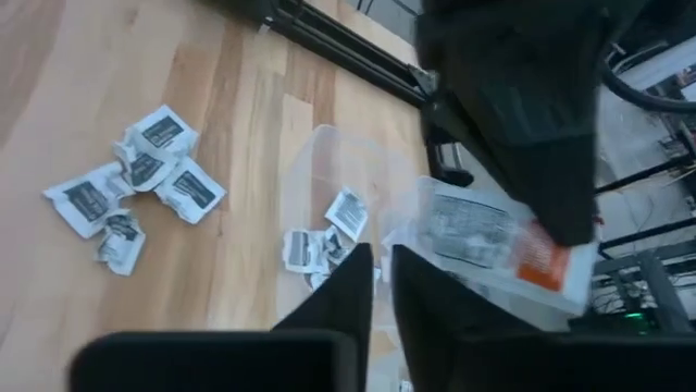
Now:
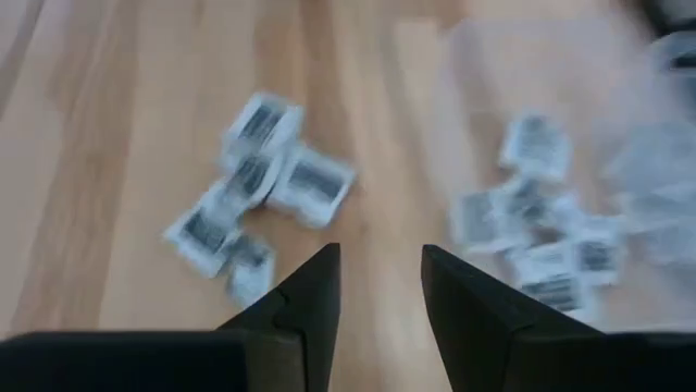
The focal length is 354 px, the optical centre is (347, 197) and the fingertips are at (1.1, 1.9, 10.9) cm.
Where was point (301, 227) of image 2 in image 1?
[173, 220]
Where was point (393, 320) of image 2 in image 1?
[223, 302]
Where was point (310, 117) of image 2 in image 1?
[201, 143]
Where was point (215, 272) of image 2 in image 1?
[89, 235]
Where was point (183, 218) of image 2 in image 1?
[67, 184]
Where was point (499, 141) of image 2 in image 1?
[328, 203]
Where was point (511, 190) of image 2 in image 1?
[327, 235]
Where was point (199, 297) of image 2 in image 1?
[66, 252]
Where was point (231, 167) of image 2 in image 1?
[127, 156]
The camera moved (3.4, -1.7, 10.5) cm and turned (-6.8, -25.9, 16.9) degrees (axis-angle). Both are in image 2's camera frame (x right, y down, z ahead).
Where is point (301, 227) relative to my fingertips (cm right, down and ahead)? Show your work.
In image 1: (173, 220)
Lens distortion: small
Without the rotation = (173, 220) rotated by (6.8, 25.9, -16.9) degrees = (350, 200)
Shift in x = 350 − 301 = 49 px
Pixels from centre = 350 − 347 = 3 px
Depth = (focal length × move right − pixels from centre × move ahead) ÷ shift = (354 × 3.4 − 3 × 10.5) ÷ 49 = (1203.6 − 31.5) ÷ 49 = 1172.1 ÷ 49 = 23.9 cm
Right of the camera = (x − centre x) × depth ÷ focal length = (301 − 347) × 23.9 ÷ 354 = -3.1 cm
Down from the camera = (y − centre y) × depth ÷ focal length = (227 − 197) × 23.9 ÷ 354 = 2.0 cm
Offset = (right, down, depth) − fingertips = (-3.1, 2.0, 23.9) − (1.1, 1.9, 10.9) = (-4.2, 0.1, 13.0) cm
Between the fingers? no
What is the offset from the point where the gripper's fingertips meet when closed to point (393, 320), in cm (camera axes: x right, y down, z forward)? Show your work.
In image 1: (223, 302)
Lens distortion: small
Without the rotation = (223, 302) rotated by (6.8, 25.9, -16.9) degrees = (414, 261)
Shift in y = 261 − 320 = -59 px
Pixels from centre = 261 − 197 = 64 px
Depth = (focal length × move down − pixels from centre × move ahead) ÷ shift = (354 × (-1.7) − 64 × 10.5) ÷ (-59) = (-601.8 − 672) ÷ (-59) = -1273.8 ÷ (-59) = 21.6 cm
Right of the camera = (x − centre x) × depth ÷ focal length = (393 − 347) × 21.6 ÷ 354 = 2.8 cm
Down from the camera = (y − centre y) × depth ÷ focal length = (320 − 197) × 21.6 ÷ 354 = 7.5 cm
Offset = (right, down, depth) − fingertips = (2.8, 7.5, 21.6) − (1.1, 1.9, 10.9) = (1.7, 5.6, 10.7) cm
Between the fingers? no
